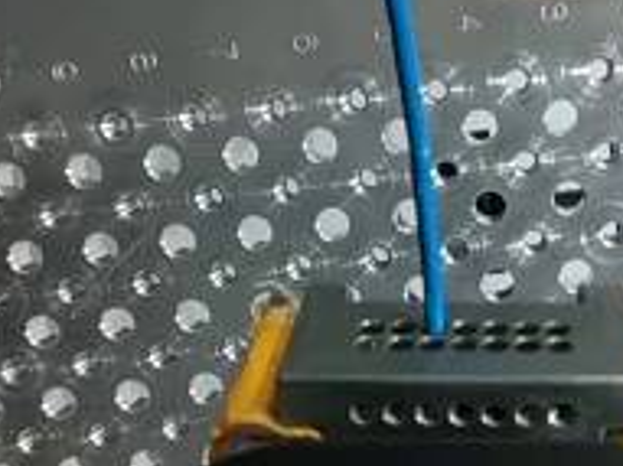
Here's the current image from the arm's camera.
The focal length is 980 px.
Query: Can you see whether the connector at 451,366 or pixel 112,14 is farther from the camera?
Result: Pixel 112,14
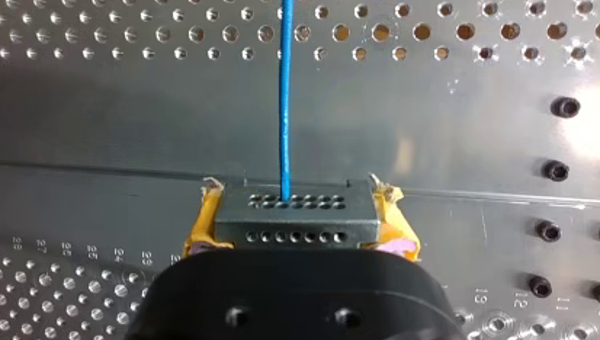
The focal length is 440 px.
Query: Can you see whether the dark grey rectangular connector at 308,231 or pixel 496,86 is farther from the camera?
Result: Pixel 496,86
